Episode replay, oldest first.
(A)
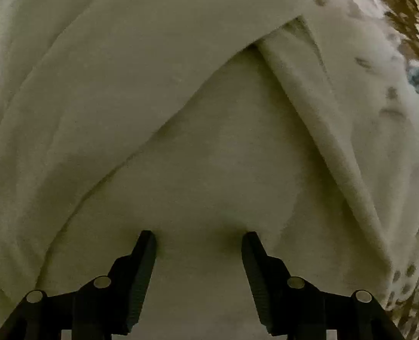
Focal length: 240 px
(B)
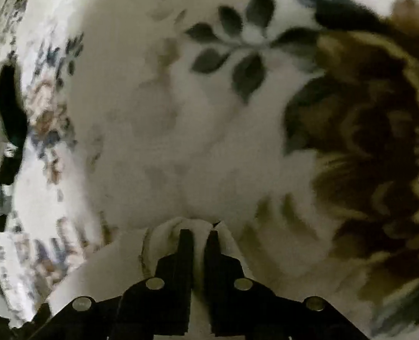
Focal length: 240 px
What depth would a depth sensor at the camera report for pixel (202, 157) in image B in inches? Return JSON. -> {"value_in": 5.4}
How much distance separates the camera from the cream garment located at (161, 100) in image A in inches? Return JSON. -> {"value_in": 4.2}
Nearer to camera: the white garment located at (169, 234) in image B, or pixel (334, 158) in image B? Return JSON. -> {"value": "pixel (334, 158) in image B"}
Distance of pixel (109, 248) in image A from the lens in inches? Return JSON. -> {"value_in": 4.4}
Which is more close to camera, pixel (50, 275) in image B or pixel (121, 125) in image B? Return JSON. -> {"value": "pixel (121, 125) in image B"}
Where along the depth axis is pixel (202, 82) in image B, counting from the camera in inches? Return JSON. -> {"value_in": 5.3}
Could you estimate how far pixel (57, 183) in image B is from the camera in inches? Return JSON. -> {"value_in": 9.3}
